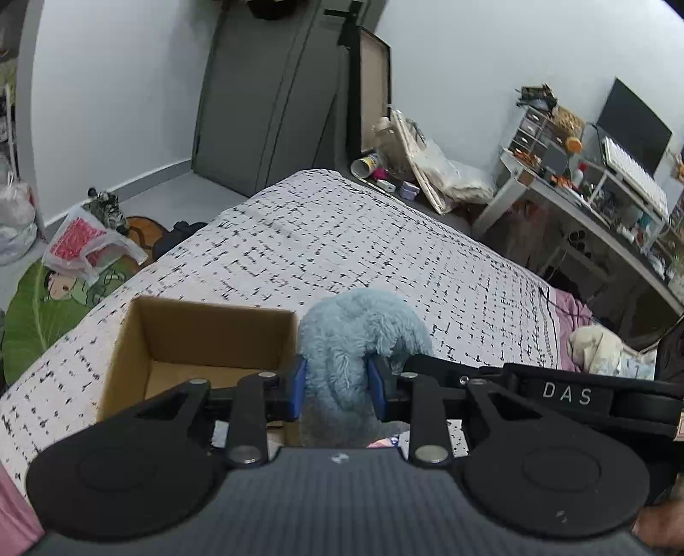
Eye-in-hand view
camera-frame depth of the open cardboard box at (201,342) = 288 millimetres
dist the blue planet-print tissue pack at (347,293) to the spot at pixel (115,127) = No blue planet-print tissue pack in view
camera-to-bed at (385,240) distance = 612 millimetres
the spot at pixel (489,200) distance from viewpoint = 846 millimetres
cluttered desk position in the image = (599,201)
